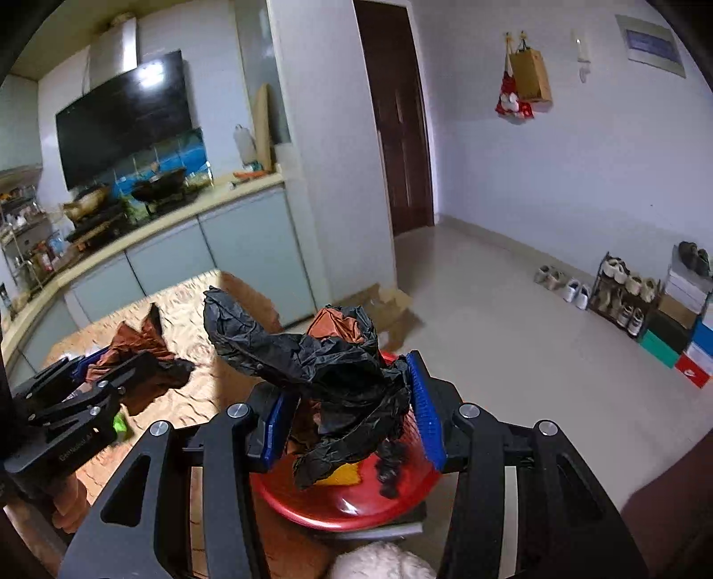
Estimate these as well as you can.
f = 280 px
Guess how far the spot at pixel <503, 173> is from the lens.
Estimated at 60.6 inches.

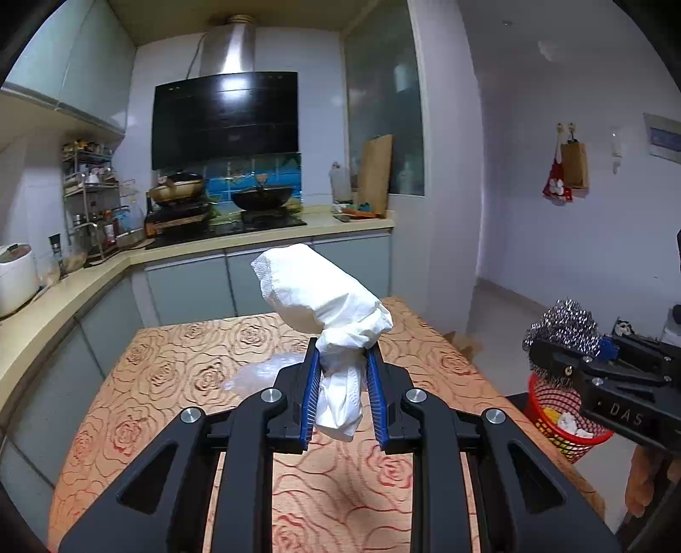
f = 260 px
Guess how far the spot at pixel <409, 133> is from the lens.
Estimated at 36.6 inches.

